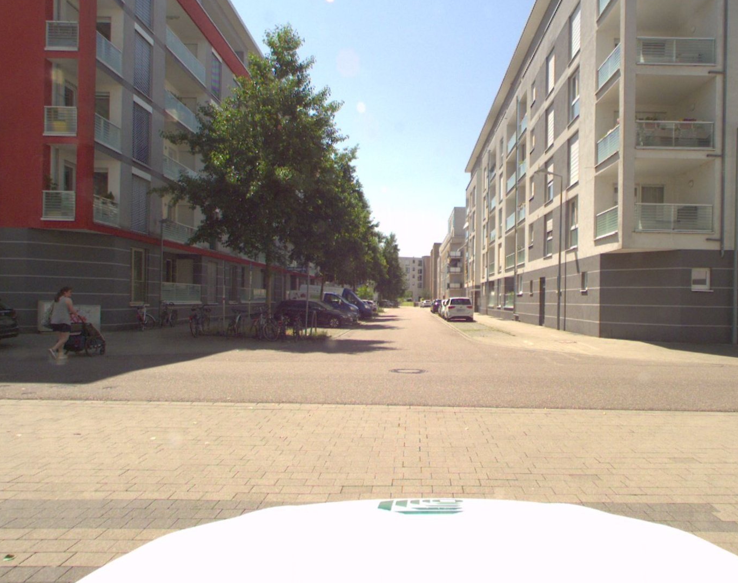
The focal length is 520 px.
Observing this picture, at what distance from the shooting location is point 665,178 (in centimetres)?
1945

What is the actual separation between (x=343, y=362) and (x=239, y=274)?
78.0 ft

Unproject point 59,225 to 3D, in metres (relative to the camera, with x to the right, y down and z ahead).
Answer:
(-10.20, -2.17, 18.53)

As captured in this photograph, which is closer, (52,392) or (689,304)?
(52,392)

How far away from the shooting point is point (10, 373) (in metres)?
10.1

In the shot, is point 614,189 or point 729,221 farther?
point 614,189

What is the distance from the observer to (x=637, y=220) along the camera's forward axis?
17.0 meters

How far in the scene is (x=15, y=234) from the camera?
61.1 feet

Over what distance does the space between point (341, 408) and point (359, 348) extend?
907cm

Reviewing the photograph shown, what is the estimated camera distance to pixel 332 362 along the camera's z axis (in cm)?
1196

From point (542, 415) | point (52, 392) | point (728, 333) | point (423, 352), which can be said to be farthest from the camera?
point (728, 333)

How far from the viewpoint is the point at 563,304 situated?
2350 centimetres

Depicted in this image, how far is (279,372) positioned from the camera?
32.8 ft

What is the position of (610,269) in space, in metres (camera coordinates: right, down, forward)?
(8.98, -0.79, 18.64)

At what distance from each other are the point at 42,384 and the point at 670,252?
17.8 metres

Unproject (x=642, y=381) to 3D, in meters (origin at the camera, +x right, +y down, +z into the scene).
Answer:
(5.03, 1.62, 9.12)

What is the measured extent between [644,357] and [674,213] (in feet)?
29.0

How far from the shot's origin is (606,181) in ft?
64.4

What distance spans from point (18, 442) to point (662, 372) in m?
10.6

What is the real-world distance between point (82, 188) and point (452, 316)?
73.6 ft

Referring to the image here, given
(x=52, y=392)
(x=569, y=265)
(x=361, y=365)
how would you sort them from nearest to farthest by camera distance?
(x=52, y=392)
(x=361, y=365)
(x=569, y=265)

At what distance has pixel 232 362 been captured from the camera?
1228cm

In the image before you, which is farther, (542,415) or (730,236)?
(730,236)
